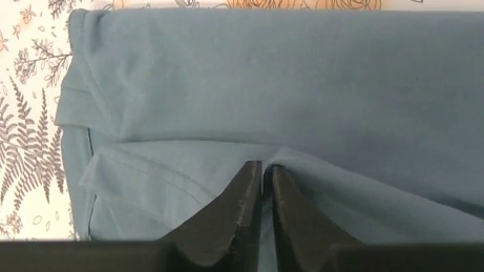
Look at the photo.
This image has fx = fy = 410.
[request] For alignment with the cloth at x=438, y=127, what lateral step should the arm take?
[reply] Right: 2.4 in.
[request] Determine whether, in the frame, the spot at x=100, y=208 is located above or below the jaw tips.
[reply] Below.
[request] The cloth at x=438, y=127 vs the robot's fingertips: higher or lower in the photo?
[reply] Higher.
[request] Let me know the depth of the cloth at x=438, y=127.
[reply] 5.6 in.
